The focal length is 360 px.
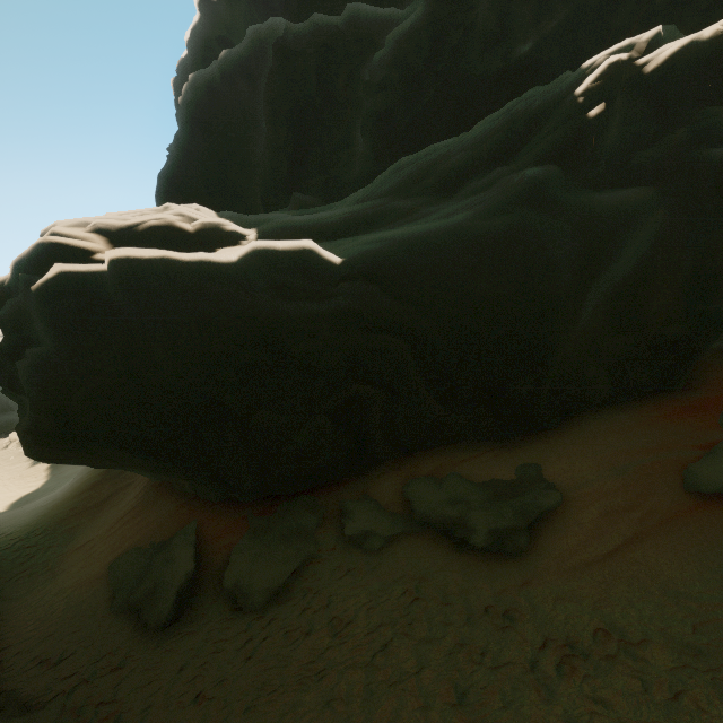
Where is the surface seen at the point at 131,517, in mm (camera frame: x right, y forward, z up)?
(-7815, 12289, -5319)

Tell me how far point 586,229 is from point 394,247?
14.1 ft

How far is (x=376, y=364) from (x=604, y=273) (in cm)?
596

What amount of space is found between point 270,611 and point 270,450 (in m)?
3.79

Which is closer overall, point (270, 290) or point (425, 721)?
point (425, 721)

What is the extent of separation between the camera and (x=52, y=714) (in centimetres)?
710

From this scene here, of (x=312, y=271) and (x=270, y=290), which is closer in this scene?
(x=312, y=271)

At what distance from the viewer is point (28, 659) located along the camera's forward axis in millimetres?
8742

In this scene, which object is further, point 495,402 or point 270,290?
point 495,402

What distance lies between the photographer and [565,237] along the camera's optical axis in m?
7.88

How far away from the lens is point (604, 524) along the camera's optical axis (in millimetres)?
7398

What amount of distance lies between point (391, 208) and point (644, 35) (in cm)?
903

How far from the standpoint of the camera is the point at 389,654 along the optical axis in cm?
664

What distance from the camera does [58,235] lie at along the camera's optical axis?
1009cm

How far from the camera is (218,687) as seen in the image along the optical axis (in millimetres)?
6898

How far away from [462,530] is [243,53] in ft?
97.1

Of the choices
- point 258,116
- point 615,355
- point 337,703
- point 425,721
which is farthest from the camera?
point 258,116

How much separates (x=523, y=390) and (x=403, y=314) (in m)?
3.34

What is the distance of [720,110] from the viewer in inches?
349

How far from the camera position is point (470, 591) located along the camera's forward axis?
7.39 meters

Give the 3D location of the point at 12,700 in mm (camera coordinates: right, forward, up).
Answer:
(-7396, 7672, -7204)

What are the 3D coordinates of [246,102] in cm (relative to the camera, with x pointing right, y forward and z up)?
(-770, 2427, 1740)

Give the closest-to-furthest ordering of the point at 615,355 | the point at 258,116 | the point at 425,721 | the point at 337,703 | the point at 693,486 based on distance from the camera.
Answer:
1. the point at 425,721
2. the point at 337,703
3. the point at 693,486
4. the point at 615,355
5. the point at 258,116
